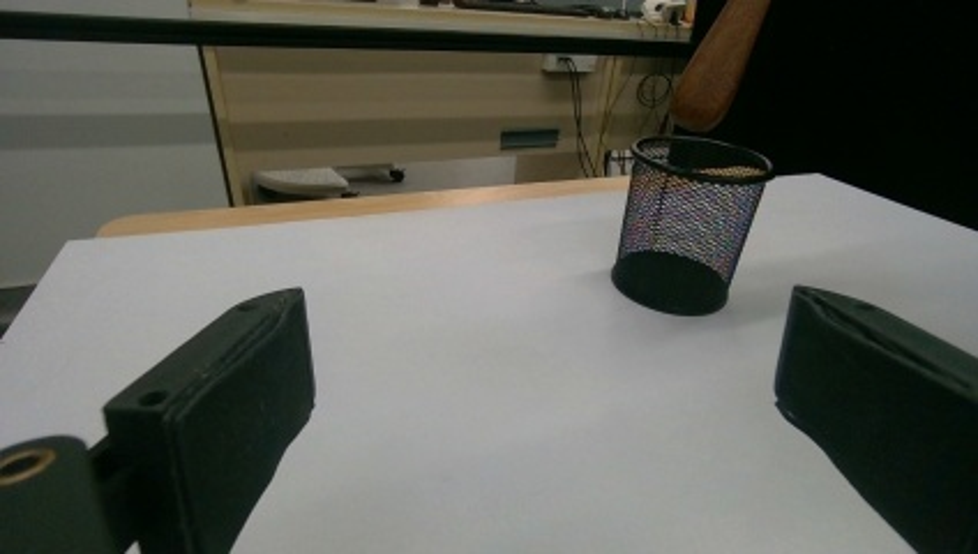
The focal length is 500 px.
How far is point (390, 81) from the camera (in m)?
1.38
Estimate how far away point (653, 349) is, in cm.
29.9
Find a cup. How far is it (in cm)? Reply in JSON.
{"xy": [702, 178], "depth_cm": 28.8}
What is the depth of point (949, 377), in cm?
6.4
